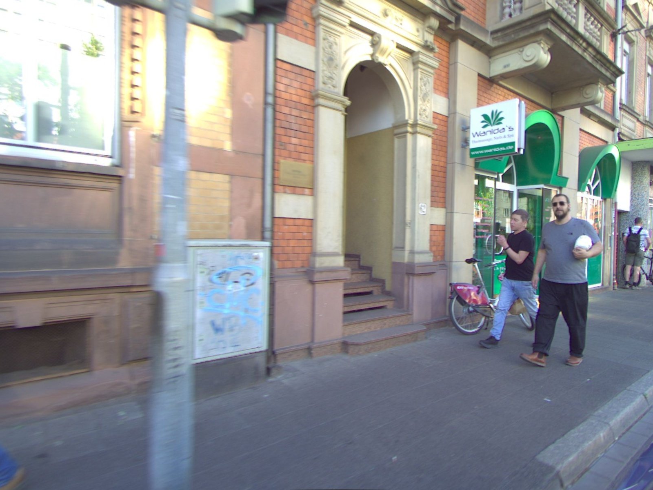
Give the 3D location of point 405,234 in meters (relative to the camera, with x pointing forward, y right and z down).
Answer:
(5.63, 1.12, -0.14)

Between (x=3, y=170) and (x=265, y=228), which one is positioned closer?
(x=3, y=170)

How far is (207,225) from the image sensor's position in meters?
3.84

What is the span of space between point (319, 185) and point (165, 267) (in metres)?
1.85

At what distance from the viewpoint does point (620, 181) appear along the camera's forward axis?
437 inches

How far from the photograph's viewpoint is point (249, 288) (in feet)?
12.0

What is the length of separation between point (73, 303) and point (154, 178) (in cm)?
114

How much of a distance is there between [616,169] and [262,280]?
10.3 meters

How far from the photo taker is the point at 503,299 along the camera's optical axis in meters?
5.14

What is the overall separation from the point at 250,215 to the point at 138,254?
42.7 inches

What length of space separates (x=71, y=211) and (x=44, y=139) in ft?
1.92

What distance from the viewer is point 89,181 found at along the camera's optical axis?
336 centimetres

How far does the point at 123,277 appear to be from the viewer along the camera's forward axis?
3328 millimetres

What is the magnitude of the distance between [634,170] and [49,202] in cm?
1452

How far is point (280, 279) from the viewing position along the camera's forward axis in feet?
14.0

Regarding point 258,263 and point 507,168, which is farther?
point 507,168

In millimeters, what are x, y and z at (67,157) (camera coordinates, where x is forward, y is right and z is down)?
(3397, -2127, -688)

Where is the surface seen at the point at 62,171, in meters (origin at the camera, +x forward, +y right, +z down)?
(3.21, -2.04, -0.55)

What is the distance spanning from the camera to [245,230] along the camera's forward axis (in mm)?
4068

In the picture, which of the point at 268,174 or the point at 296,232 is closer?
the point at 268,174

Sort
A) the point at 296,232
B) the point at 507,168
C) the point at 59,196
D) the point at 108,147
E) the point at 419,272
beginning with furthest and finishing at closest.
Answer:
1. the point at 507,168
2. the point at 419,272
3. the point at 296,232
4. the point at 108,147
5. the point at 59,196

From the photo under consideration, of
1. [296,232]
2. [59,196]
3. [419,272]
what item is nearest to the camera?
[59,196]

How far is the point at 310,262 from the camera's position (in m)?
4.60
